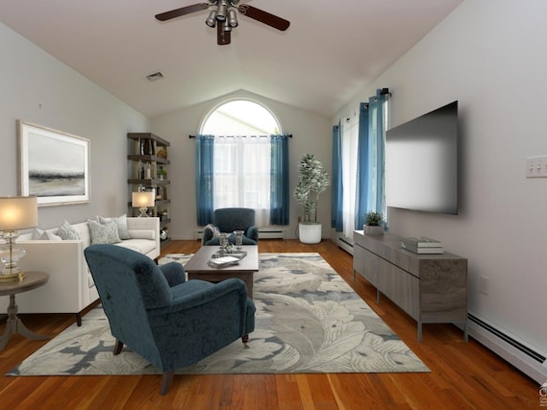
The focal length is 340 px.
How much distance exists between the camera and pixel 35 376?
2.11 m

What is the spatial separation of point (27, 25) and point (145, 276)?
2977 millimetres

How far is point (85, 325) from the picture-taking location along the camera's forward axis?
114 inches

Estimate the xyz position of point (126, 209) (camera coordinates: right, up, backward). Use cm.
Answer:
(-265, -9, -611)

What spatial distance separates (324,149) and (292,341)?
5757 millimetres

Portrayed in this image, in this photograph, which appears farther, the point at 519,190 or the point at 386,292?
the point at 386,292

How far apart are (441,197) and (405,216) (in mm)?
978

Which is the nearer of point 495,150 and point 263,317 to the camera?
point 495,150

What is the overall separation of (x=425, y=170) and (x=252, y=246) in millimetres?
2203

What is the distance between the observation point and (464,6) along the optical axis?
2.84 metres

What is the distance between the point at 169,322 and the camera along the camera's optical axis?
192 cm

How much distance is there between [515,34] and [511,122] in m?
0.58

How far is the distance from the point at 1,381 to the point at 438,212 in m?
3.42

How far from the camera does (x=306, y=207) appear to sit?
743 cm

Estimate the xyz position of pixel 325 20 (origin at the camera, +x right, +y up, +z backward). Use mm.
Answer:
(540, 1927, -3579)

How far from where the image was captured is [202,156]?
751cm

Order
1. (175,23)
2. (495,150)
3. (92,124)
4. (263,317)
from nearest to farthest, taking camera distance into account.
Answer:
(495,150)
(263,317)
(175,23)
(92,124)

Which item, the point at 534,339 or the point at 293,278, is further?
the point at 293,278

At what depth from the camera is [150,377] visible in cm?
212

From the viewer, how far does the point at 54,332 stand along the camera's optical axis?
9.09 ft

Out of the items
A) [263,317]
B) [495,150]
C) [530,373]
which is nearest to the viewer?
[530,373]

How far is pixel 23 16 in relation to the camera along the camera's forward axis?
3021mm

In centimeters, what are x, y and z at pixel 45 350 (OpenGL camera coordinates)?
(-165, -106, -244)
